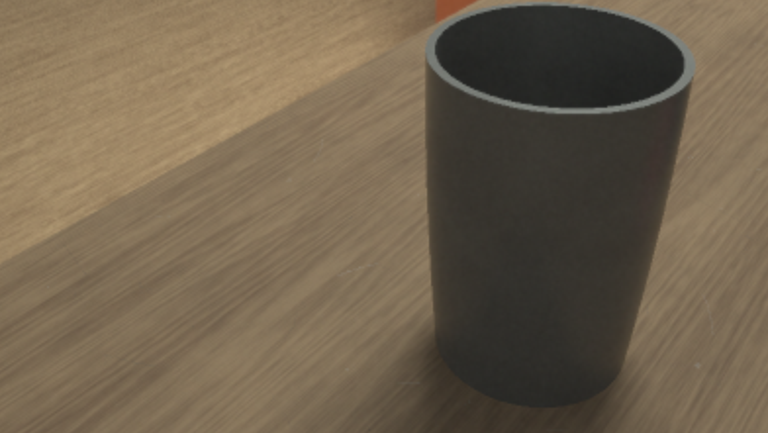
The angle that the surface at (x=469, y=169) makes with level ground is 89°.
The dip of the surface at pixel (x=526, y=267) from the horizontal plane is 87°.
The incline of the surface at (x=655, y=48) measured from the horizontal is 90°.
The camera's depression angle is 36°.
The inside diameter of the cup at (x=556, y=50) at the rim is 8.1 centimetres.
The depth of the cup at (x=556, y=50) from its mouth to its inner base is 12.5 centimetres.
